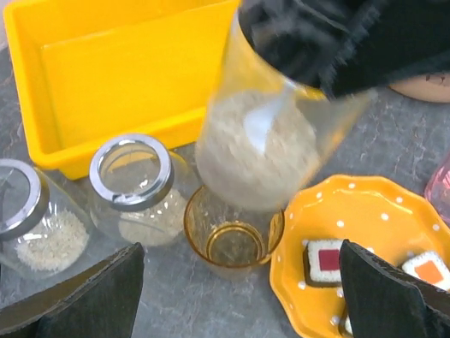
Find which of the yellow tray seen at (358, 209) and the jar seen at (18, 214) is closer to the robot's fingertips.
=> The jar
